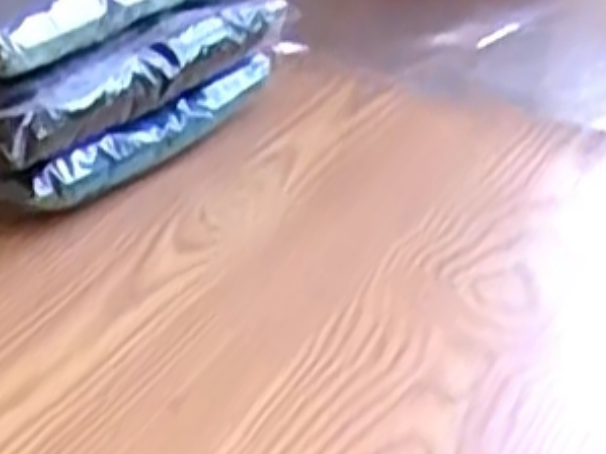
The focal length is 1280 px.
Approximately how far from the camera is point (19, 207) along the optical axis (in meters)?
0.750

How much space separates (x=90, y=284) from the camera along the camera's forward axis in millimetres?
705

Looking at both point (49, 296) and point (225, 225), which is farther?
point (225, 225)

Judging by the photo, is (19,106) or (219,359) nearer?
(219,359)

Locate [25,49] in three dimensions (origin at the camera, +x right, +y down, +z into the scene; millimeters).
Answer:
(-153, -97, 711)

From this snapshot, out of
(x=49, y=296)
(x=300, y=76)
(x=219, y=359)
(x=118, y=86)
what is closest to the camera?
(x=219, y=359)

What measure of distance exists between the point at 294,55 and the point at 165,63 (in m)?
0.157

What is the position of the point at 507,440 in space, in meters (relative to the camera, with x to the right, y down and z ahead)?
(0.094, 0.098, 0.585)

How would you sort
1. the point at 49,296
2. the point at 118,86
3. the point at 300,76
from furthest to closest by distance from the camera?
the point at 300,76 > the point at 118,86 > the point at 49,296

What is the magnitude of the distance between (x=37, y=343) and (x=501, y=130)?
14.48 inches

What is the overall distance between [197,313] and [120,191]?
0.182 m

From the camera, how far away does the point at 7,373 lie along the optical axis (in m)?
0.630

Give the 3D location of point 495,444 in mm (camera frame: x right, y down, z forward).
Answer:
(88, 99, 579)

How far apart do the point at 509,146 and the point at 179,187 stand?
8.74 inches

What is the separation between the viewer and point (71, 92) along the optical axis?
2.416ft

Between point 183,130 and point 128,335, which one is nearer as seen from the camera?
point 128,335

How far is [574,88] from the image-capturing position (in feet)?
3.055

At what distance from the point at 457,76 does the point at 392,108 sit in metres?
0.057

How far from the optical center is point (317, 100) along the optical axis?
96.9 cm

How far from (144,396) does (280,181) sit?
0.259 meters

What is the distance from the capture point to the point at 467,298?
667 millimetres

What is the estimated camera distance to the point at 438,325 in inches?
25.59

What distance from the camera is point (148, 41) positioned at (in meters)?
0.797
